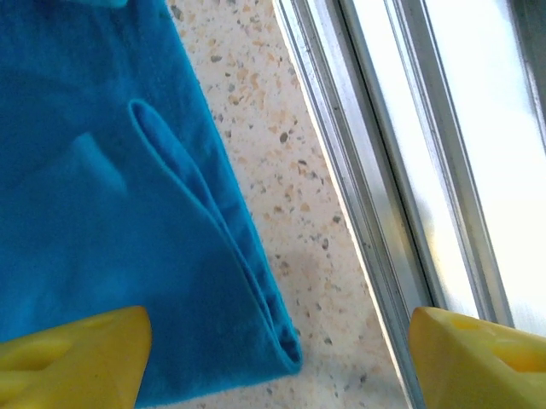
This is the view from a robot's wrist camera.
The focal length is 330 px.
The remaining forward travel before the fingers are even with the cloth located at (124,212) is 4.0 cm.
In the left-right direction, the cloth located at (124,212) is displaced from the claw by 5.8 cm to the left.
